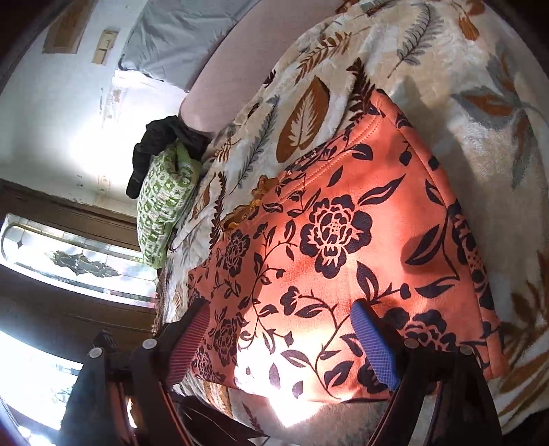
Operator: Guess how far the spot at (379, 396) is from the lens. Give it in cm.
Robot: 10.6 cm
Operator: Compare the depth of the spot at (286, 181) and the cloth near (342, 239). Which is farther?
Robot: the spot at (286, 181)
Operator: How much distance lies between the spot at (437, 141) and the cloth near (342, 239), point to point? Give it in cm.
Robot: 12.8 cm
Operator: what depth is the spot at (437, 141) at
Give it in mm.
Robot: 129 mm
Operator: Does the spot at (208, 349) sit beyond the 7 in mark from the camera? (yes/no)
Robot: yes
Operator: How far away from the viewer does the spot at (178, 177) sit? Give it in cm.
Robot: 58.7 cm
